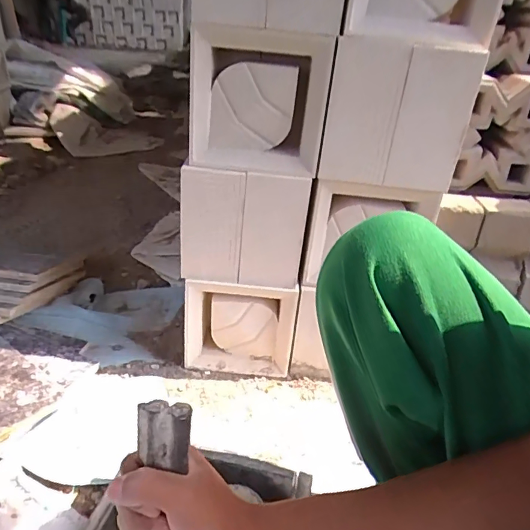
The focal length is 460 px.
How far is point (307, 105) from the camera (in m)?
0.679
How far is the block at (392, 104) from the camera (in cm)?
69.8
